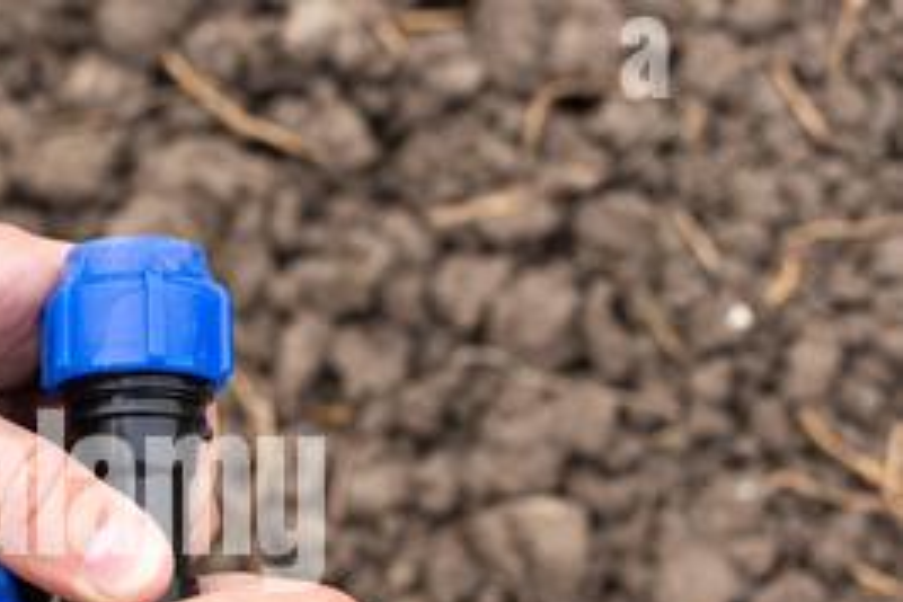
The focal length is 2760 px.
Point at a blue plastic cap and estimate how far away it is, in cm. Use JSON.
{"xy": [136, 312], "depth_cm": 63.2}
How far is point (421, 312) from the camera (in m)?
0.91
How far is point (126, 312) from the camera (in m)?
0.63
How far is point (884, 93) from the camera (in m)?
0.93
